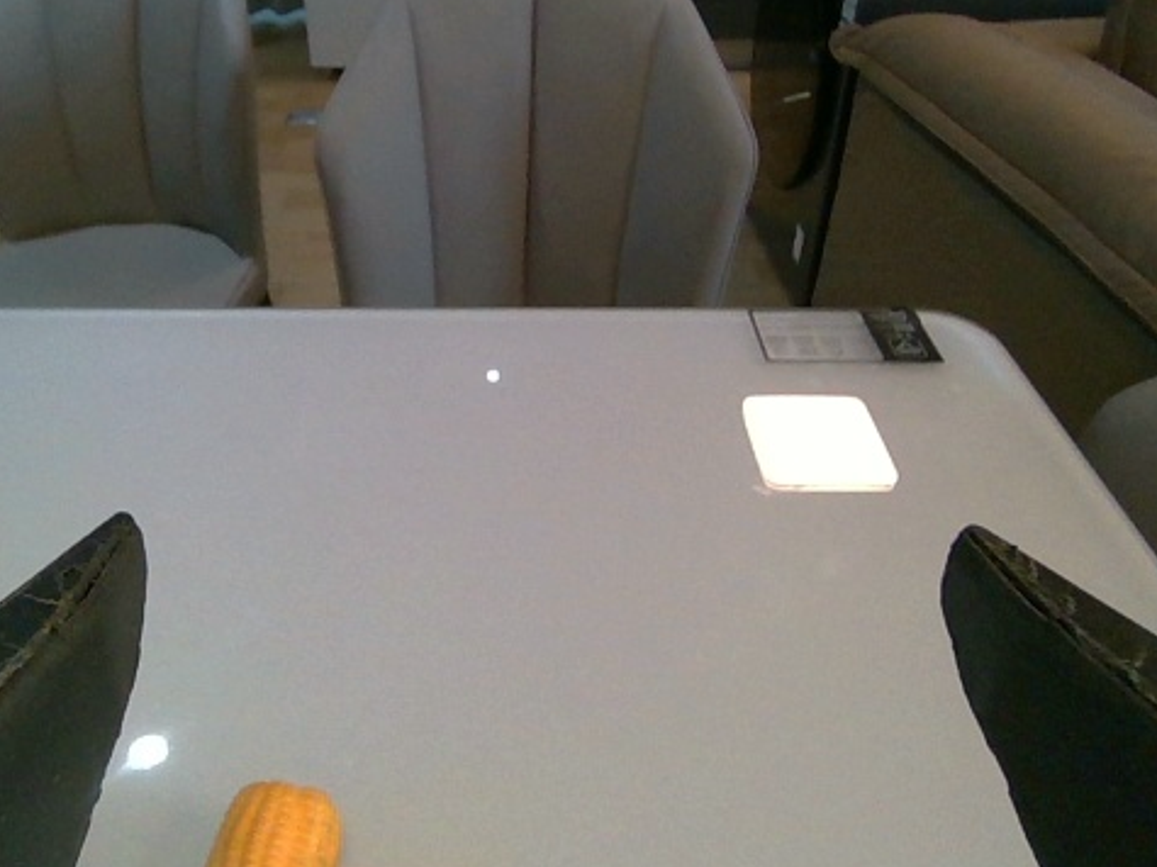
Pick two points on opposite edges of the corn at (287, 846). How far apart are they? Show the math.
Actual span: about 4.9 cm
Edges: (213, 846), (339, 846)
Apparent span = 339 - 213 = 126 px
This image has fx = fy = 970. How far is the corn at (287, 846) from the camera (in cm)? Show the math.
Depth = focal length * actual span / apparent span = 970 * 4.9 / 126 = 37.7 cm
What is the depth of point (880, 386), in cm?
73.6
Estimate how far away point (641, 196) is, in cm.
102.6
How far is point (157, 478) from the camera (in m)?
0.66
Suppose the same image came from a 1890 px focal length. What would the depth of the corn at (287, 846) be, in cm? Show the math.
Depth = focal length * actual span / apparent span = 1890 * 4.9 / 126 = 73.5 cm
